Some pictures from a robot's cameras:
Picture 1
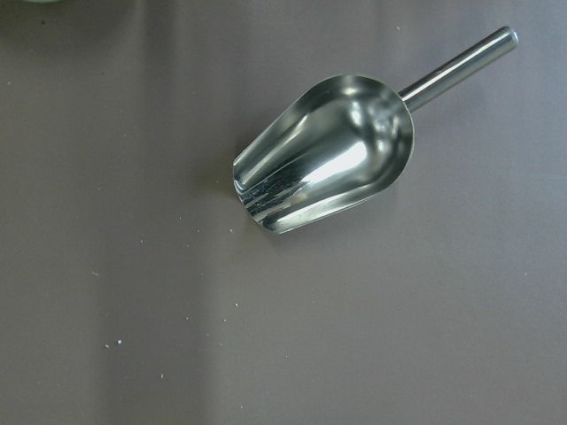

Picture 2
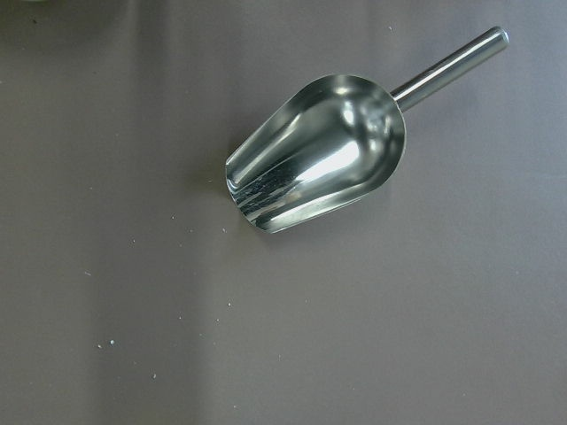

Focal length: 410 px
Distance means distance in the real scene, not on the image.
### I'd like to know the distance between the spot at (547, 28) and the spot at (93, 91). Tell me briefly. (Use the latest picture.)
approx 39.9 cm

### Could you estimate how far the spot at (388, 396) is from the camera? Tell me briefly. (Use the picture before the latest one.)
Close to 35.3 cm.

